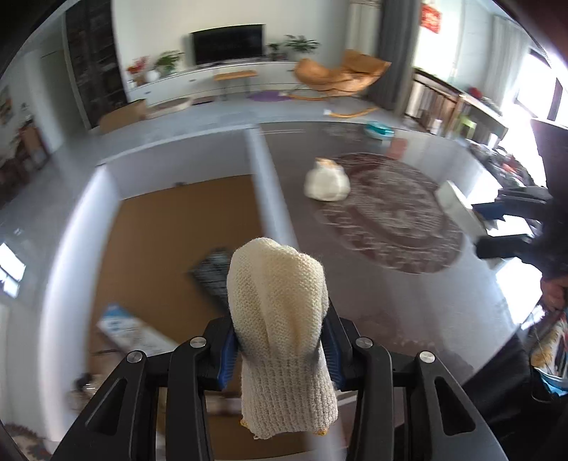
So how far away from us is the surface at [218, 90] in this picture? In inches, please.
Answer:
83.2 inches.
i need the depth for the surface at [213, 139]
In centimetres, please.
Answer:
35.8 centimetres.
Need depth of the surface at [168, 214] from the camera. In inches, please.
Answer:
14.0 inches.
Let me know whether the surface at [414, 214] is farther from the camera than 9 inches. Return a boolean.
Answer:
True
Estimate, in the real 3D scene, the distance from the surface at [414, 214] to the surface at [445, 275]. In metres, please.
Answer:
0.139 metres.
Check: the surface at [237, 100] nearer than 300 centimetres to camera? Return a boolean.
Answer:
True
